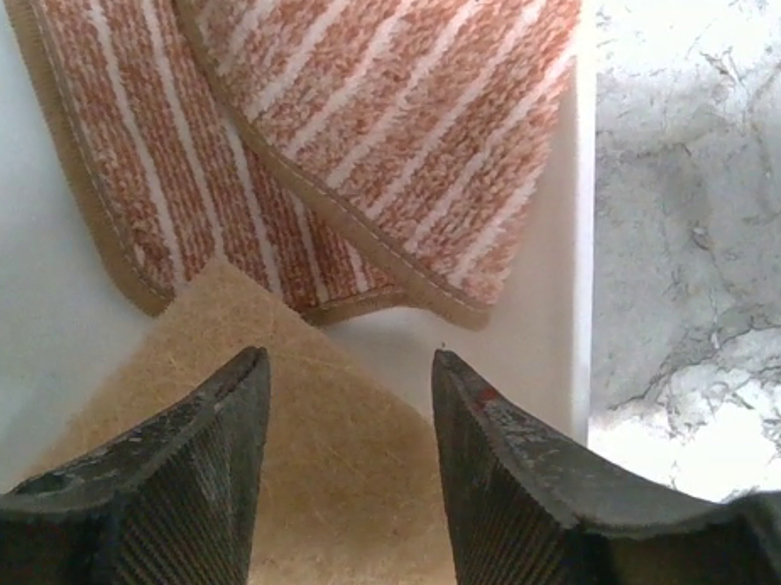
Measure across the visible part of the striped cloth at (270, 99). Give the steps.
True size ≈ 11.6 cm
Endpoints: (61, 99), (558, 99)
Size in the image = 558 − 61 = 497 px
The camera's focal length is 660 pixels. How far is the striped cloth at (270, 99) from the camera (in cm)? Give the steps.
Depth = focal length × true size / size in the image = 660 × 11.6 / 497 = 15.4 cm
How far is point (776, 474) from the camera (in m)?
0.29
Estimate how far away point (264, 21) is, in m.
0.14
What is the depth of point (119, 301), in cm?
17.2
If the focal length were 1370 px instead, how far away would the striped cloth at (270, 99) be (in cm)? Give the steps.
Depth = focal length × true size / size in the image = 1370 × 11.6 / 497 = 32.0 cm
